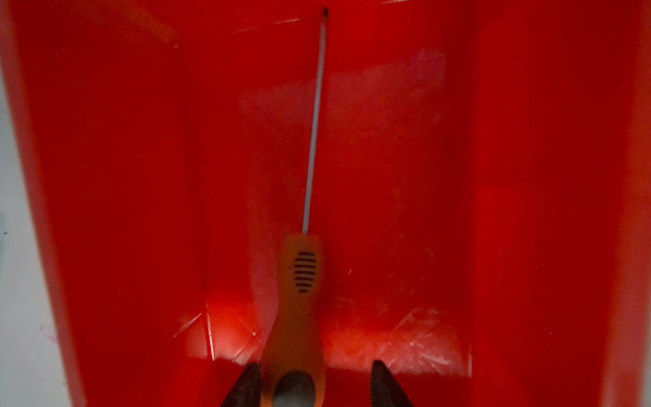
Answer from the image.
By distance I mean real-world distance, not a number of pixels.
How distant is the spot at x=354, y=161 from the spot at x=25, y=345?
234 mm or so.
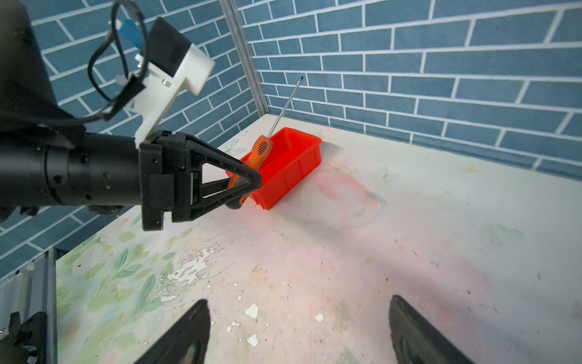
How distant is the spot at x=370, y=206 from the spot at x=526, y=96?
291 mm or so.
